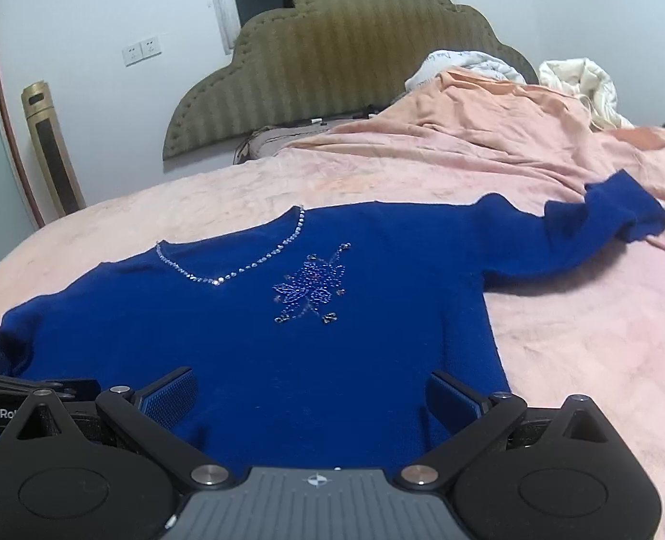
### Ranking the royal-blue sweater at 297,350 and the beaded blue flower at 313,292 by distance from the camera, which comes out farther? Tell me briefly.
The beaded blue flower, I'd say.

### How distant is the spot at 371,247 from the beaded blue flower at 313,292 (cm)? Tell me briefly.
About 7.5 centimeters apart.

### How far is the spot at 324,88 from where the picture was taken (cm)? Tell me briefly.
Close to 152.4 centimeters.

